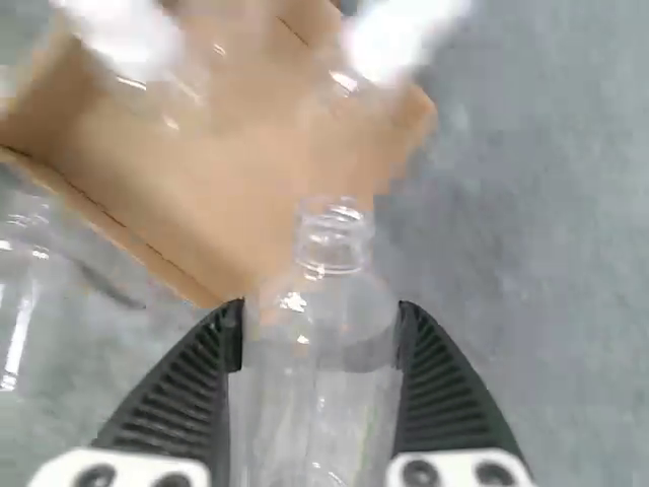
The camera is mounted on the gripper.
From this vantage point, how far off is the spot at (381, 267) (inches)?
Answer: The spot at (381, 267) sits about 11.3 in away.
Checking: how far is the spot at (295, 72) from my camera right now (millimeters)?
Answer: 279 mm.
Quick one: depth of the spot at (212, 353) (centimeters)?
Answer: Around 11.2 cm.
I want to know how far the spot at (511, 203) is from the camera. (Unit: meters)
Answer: Estimated at 0.301 m.
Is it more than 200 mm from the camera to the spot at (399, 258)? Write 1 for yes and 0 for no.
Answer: 1
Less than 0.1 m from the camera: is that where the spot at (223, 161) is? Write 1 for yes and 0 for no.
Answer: 0
